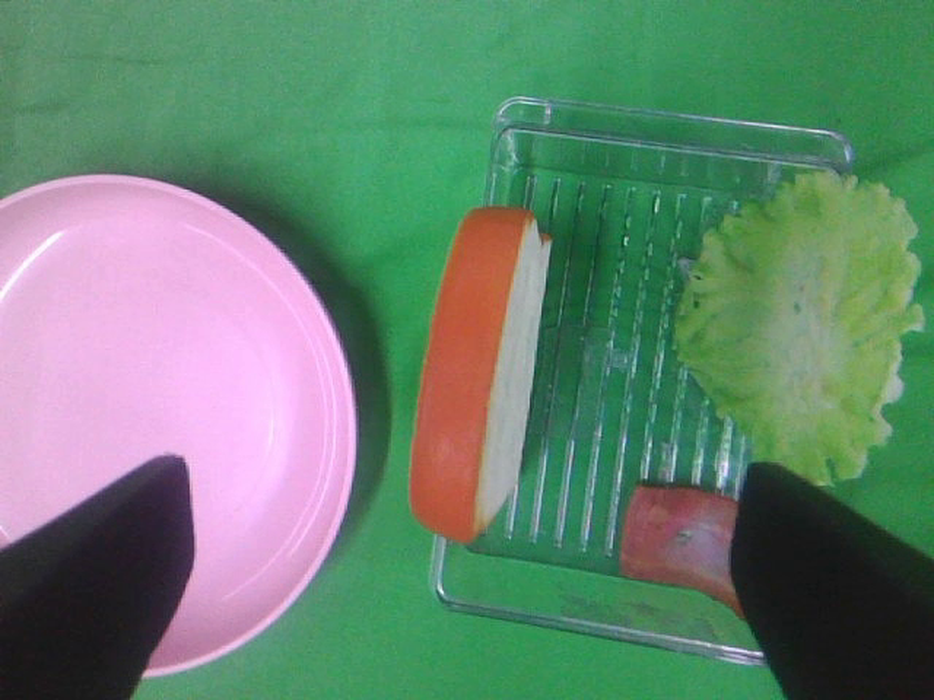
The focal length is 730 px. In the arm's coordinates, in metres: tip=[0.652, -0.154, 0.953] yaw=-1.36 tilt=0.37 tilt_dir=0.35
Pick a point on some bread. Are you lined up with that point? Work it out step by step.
Bread: pixel (482, 365)
Where the gripper would land: (476, 442)
Offset right in the picture ~ 0.001 m
Offset up in the picture ~ 0.020 m
Picture right, in the arm's axes = (cos(yaw), sin(yaw)) = (cos(-1.36), sin(-1.36)) = (0.209, -0.978)
Picture up, in the arm's axes = (-sin(yaw), cos(yaw)) = (0.978, 0.209)
Move = offset right * picture right + offset up * picture up = 0.001 * (0.209, -0.978) + 0.020 * (0.978, 0.209) = (0.020, 0.003) m
New position = tip + move = (0.652, -0.154) + (0.020, 0.003) = (0.672, -0.151) m
Distance to move = sqrt(0.020**2 + 0.003**2) = 0.02022 m
Lined up (within 0.02 m)? 0.02022 >= 0.02, so no
